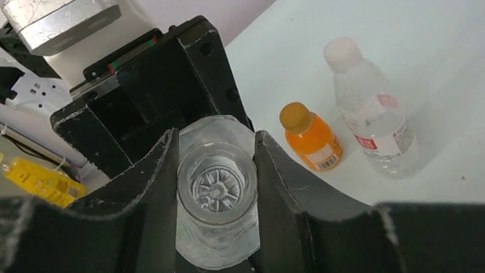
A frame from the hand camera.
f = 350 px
Question: For a 100 millimetres opening, is the orange bottle at x=311, y=138 narrow enough?
Answer: Yep

Question: What's the as-the-crow-flies distance from the red-white labelled bottle at x=373, y=115 to the orange bottle at x=311, y=138, in mm?
Answer: 110

Question: hey which is further back, the yellow bottle at x=29, y=183 or the white cap
Answer: yellow bottle

